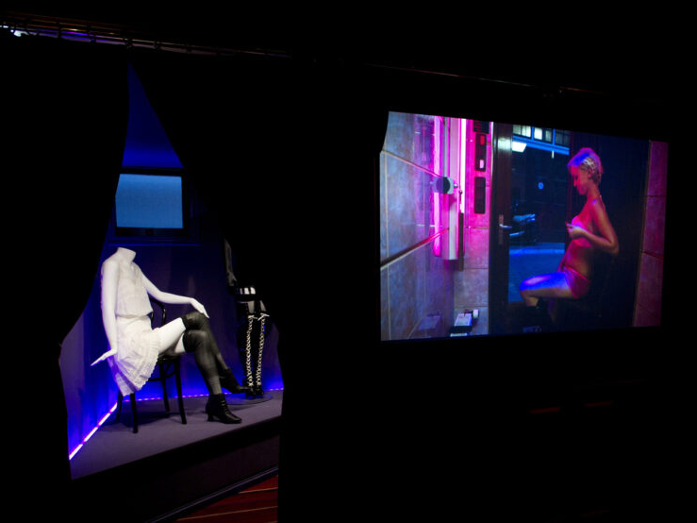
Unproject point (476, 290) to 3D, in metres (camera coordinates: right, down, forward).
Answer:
(0.83, 0.19, 2.77)

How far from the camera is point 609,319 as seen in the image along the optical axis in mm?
3081

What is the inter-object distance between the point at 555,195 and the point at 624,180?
0.64 m

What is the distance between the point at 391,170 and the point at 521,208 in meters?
0.92

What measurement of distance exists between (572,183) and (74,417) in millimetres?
3473

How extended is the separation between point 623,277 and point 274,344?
2.81 meters

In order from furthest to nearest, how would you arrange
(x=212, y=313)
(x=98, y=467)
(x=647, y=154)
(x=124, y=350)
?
(x=212, y=313)
(x=647, y=154)
(x=124, y=350)
(x=98, y=467)

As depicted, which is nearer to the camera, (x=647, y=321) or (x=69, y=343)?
(x=69, y=343)

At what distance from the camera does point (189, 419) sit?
116 inches

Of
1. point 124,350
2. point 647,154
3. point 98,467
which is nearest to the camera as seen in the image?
point 98,467

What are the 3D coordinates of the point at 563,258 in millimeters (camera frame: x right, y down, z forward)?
(1458, -22, 2903)

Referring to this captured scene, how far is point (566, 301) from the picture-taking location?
297cm

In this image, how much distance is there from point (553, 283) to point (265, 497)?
232cm

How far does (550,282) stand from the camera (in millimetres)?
2906

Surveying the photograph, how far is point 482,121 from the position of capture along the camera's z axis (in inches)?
108

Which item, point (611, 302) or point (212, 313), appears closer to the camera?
point (611, 302)

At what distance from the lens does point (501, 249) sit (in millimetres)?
2781

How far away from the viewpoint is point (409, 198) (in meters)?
2.53

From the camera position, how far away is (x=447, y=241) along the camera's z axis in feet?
8.75

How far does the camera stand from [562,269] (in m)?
2.91

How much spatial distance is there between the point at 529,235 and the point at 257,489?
2.39 meters

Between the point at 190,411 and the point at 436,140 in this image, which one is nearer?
the point at 436,140

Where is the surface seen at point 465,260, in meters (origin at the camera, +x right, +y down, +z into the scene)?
(0.75, -0.01, 2.72)
